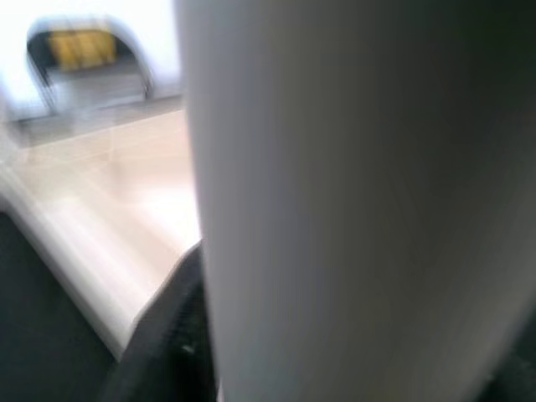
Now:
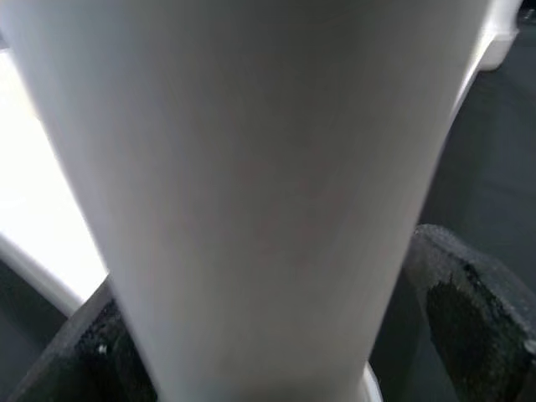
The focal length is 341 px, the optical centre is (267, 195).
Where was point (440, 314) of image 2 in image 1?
on the gripper
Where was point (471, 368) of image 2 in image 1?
out of view
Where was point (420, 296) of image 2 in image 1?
on the gripper
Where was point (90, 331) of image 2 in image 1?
on the gripper
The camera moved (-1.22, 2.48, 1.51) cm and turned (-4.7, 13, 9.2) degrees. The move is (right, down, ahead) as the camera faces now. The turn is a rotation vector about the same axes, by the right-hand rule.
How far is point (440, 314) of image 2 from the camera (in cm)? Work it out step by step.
Same point in image 1: it moves with the camera, so can't triangulate
Depth ≈ 7.5 cm
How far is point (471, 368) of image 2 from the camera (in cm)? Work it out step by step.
Same point in image 1: out of view, so can't triangulate
Depth ≈ 6.5 cm
